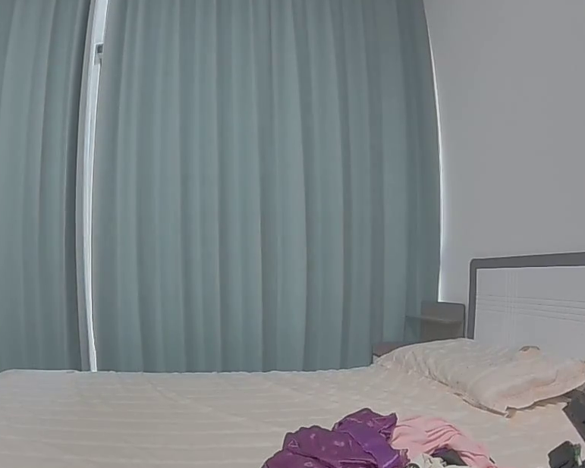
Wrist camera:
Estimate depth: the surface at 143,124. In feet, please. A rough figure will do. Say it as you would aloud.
six feet
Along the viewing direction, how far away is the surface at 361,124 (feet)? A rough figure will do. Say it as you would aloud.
seven feet
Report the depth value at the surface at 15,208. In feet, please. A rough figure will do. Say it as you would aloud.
five feet
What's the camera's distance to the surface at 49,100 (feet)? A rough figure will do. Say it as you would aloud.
six feet
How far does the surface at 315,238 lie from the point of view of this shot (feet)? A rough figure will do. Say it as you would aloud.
six feet
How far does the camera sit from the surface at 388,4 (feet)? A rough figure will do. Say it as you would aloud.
seven feet
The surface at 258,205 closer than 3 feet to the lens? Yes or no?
no
